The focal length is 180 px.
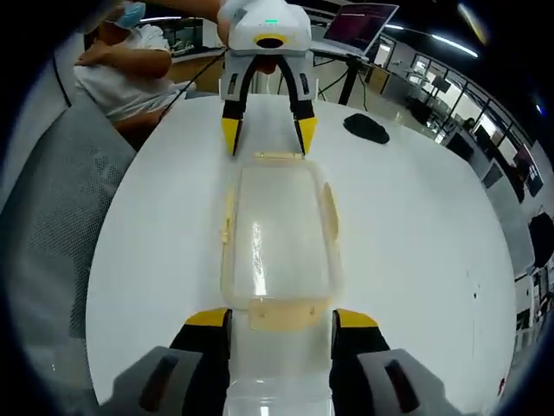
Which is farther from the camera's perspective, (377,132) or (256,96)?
(256,96)

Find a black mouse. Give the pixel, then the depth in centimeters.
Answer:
(366, 127), 30.0 centimeters

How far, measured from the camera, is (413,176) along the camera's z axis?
0.274m

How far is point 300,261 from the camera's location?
0.170 meters

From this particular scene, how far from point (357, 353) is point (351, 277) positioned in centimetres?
11.4

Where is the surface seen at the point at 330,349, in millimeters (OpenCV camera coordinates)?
(47, 115, 130)

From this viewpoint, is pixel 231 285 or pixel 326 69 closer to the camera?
pixel 231 285

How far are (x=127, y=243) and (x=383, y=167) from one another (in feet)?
1.273

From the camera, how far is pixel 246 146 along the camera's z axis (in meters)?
0.249

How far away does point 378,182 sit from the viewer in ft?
0.804

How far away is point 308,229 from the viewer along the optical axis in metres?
0.189

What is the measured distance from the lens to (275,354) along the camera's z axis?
0.126 metres

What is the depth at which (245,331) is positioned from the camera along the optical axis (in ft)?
0.439

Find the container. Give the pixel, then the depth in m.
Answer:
(279, 234), 0.182 m

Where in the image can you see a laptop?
(359, 22)

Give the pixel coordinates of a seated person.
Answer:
(130, 65)

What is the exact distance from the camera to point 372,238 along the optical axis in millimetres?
193

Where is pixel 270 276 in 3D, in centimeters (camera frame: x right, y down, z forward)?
(-0.7, 4.9, 16.0)

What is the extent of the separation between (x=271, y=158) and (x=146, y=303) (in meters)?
0.224

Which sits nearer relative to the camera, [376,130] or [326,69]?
[376,130]

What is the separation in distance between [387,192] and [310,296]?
193 mm
